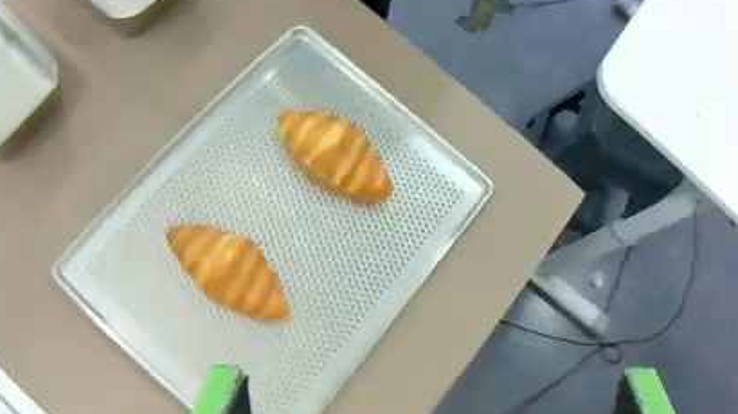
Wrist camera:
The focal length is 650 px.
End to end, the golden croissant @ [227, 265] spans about 12.0 centimeters.
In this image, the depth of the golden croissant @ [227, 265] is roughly 60.5 centimeters.
